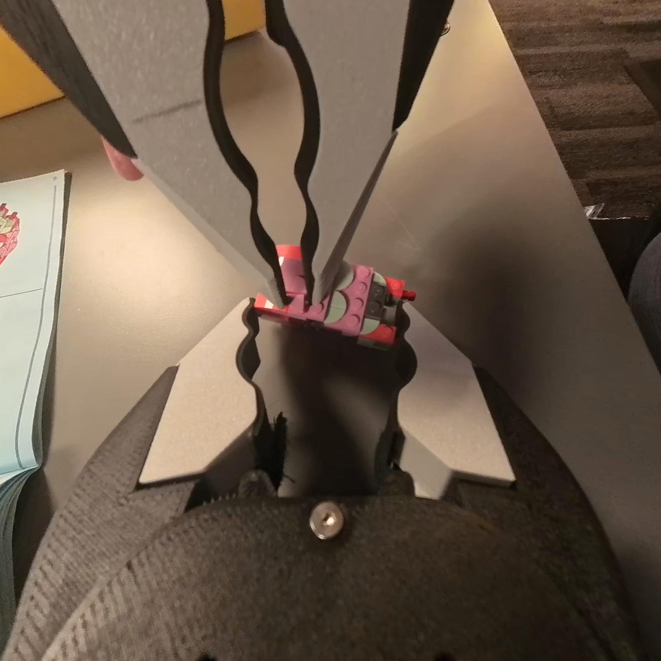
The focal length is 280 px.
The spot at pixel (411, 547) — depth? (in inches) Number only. 1.8
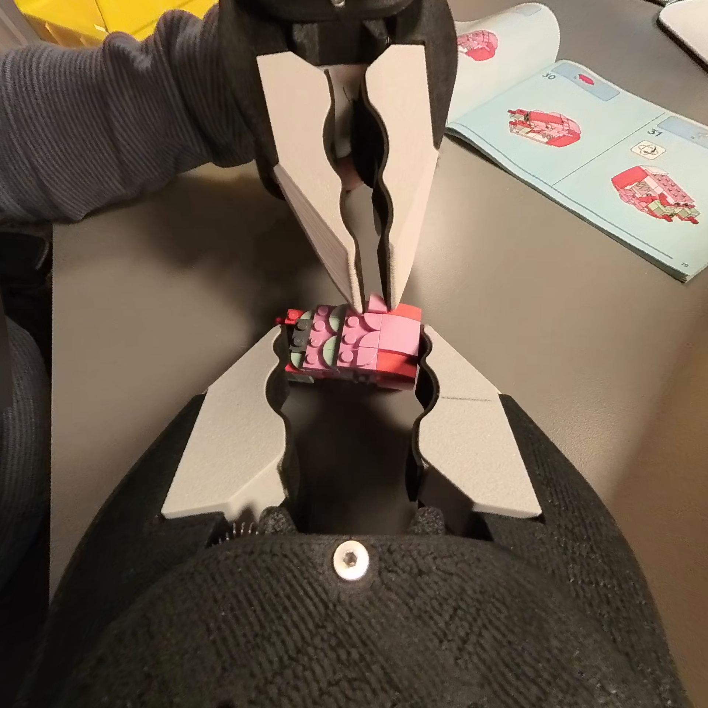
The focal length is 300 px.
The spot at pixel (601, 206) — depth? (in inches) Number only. 7.5
